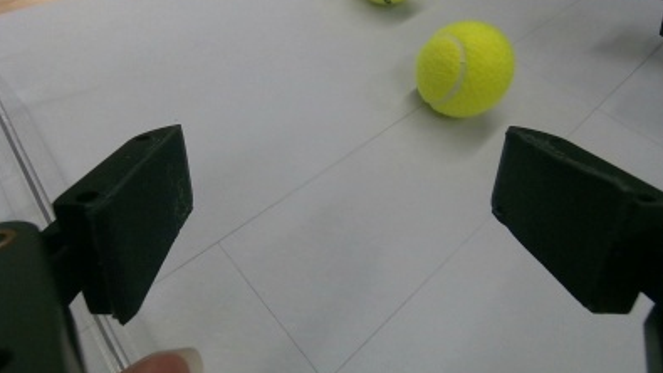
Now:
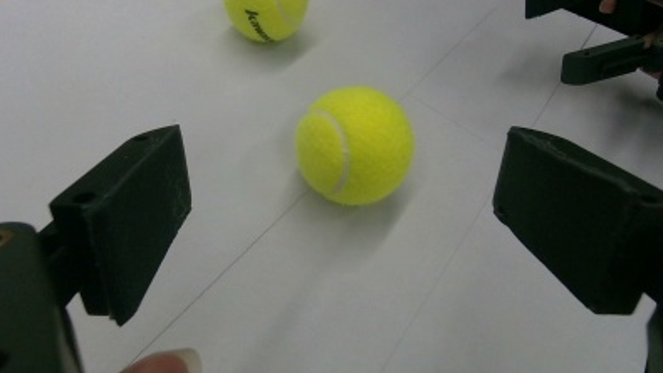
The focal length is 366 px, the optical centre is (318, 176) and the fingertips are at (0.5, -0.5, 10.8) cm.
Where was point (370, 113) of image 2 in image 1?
[484, 34]
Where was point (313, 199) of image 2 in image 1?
[421, 113]
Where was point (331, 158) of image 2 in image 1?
[450, 66]
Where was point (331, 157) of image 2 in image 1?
[450, 65]
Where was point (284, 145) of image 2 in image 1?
[399, 75]
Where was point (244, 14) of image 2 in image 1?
out of view
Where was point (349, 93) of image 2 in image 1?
[468, 22]
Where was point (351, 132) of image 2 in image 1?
[469, 46]
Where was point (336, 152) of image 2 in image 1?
[455, 61]
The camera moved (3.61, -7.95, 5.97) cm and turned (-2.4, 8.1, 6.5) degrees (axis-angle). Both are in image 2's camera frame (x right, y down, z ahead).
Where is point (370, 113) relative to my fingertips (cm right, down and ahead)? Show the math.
Match in image 1: (484, 34)
Lens distortion: small
Without the rotation = (484, 34) rotated by (2.4, -8.1, -6.5) degrees = (410, 9)
Parallax in y = 9 − 113 = -104 px
Pixels from centre = 9 − 176 = -167 px
Depth = (focal length × move down − pixels from centre × move ahead) / parallax = (366 × (-7.95) − (-167) × 5.97) / (-104) = (-2909.7 − (-996.99)) / (-104) = -1912.71 / (-104) = 18.4 cm
Right of the camera = (x − centre x) × depth / focal length = (370 − 318) × 18.4 / 366 = 2.6 cm
Down from the camera = (y − centre y) × depth / focal length = (113 − 176) × 18.4 / 366 = -3.2 cm
From the fingertips = (right, down, depth) − fingertips = (2.6, -3.2, 18.4) − (0.5, -0.5, 10.8) = (2.1, -2.7, 7.6) cm
Is that point where the fingertips would close? no
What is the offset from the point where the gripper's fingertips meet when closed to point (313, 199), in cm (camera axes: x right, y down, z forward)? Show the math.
Match in image 1: (421, 113)
Lens distortion: small
Without the rotation = (421, 113) rotated by (2.4, -8.1, -6.5) degrees = (359, 91)
Parallax in y = 91 − 199 = -108 px
Pixels from centre = 91 − 176 = -85 px
Depth = (focal length × move down − pixels from centre × move ahead) / parallax = (366 × (-7.95) − (-85) × 5.97) / (-108) = (-2909.7 − (-507.45)) / (-108) = -2402.25 / (-108) = 22.2 cm
Right of the camera = (x − centre x) × depth / focal length = (313 − 318) × 22.2 / 366 = -0.3 cm
Down from the camera = (y − centre y) × depth / focal length = (199 − 176) × 22.2 / 366 = 1.4 cm
From the fingertips = (right, down, depth) − fingertips = (-0.3, 1.4, 22.2) − (0.5, -0.5, 10.8) = (-0.8, 1.9, 11.4) cm
Is that point where the fingertips would close? no
